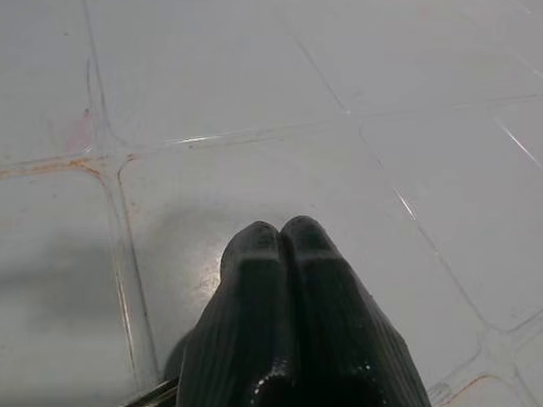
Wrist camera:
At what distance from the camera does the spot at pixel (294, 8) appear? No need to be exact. It's 25 cm away.
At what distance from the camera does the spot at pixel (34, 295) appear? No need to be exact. It's 10 cm away.
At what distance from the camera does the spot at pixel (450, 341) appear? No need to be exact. It's 13 cm away.
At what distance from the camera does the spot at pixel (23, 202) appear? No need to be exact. It's 11 cm away.
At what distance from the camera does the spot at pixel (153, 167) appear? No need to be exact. It's 13 cm away.
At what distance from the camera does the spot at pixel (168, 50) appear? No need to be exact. It's 18 cm away.
